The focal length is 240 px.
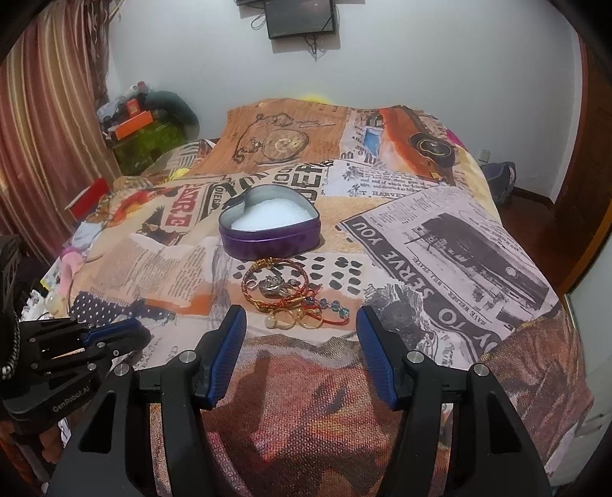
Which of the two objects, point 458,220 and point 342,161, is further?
point 342,161

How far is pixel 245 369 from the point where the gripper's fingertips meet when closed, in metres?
0.05

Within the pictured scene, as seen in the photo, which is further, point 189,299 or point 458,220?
point 458,220

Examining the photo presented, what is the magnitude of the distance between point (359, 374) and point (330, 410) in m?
0.03

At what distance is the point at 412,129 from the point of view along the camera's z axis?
603 mm

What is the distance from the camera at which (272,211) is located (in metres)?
0.25

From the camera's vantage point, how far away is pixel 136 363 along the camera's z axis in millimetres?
137

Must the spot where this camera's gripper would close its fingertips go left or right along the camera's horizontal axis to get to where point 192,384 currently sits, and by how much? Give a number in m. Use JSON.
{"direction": "left", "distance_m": 0.034}

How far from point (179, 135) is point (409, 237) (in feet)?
6.13

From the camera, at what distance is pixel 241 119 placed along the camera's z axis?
2.153 ft

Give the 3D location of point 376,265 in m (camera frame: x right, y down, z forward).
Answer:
(0.072, 0.011, 0.208)

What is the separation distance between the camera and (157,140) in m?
1.29

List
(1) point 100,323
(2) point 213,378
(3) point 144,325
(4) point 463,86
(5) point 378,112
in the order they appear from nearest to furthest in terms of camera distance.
(2) point 213,378 < (3) point 144,325 < (1) point 100,323 < (5) point 378,112 < (4) point 463,86

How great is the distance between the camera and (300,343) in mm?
151

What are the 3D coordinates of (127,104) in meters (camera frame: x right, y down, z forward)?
(-1.108, -0.965, 0.998)

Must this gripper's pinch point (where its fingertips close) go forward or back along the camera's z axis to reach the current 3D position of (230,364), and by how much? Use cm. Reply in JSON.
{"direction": "back", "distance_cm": 5.1}

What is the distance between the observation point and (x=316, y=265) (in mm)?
219

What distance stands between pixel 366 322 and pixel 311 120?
2.252 feet

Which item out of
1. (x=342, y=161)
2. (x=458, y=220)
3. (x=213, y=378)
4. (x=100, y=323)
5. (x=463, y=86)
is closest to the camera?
(x=213, y=378)

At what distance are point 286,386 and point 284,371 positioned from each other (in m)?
0.01

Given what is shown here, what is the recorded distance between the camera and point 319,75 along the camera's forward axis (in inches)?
44.77

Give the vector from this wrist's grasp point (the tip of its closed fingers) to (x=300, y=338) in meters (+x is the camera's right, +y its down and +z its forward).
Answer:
(0.000, 0.022, 0.026)

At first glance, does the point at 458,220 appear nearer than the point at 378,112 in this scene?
Yes

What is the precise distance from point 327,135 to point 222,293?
0.53 metres

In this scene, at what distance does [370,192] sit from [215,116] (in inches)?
64.39

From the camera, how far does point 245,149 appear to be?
0.60 metres

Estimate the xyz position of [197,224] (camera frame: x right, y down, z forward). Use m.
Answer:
(-0.137, -0.039, 0.300)
